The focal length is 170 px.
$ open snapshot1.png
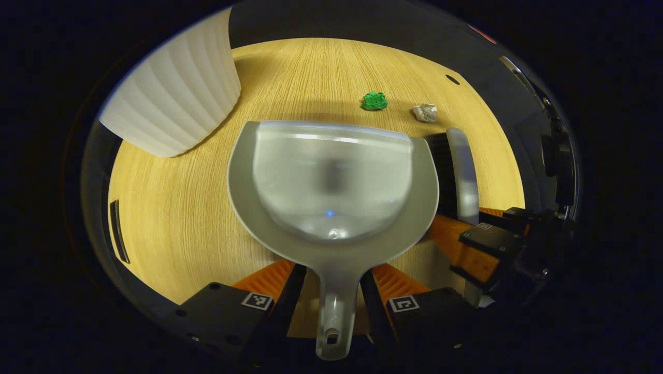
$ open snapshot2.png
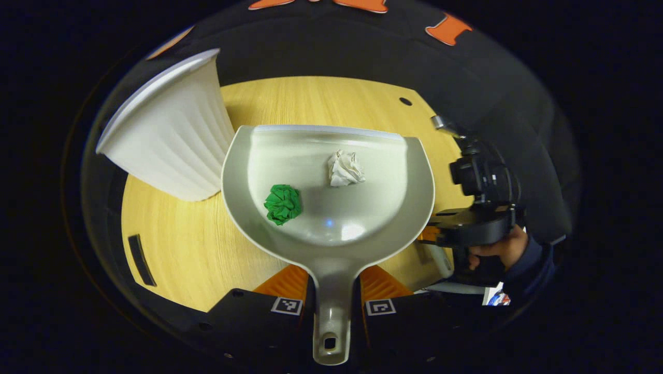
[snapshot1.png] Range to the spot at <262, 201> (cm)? 14.8
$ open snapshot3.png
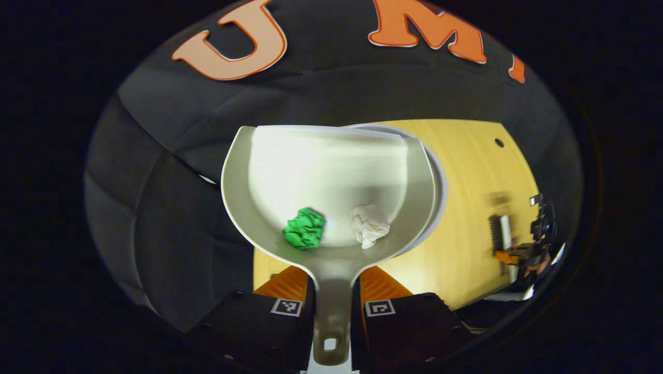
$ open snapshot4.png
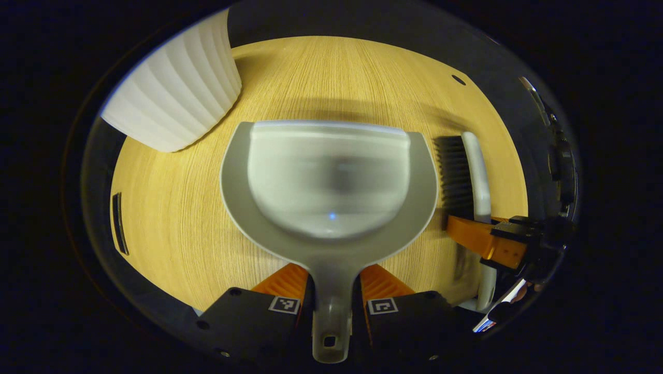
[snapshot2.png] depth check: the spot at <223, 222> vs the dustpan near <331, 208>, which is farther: spot at <223, 222>
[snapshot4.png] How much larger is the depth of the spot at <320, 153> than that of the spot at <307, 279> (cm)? 6.7
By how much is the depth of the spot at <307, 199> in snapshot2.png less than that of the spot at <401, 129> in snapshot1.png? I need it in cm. 4.8
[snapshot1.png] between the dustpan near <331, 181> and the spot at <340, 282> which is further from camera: dustpan near <331, 181>
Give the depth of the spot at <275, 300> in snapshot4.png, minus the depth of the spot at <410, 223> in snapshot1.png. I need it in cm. -7.6
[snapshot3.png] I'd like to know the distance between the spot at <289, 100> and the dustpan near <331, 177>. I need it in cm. 28.3
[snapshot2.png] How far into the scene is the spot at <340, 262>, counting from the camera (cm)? 11.7
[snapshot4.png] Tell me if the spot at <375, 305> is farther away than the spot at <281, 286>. nope
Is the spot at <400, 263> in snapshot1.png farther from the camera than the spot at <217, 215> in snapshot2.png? nope
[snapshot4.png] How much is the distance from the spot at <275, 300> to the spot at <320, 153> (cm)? 14.7
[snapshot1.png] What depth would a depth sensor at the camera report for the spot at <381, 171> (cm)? 16.6
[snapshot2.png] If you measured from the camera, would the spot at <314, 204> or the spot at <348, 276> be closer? spot at <348, 276>
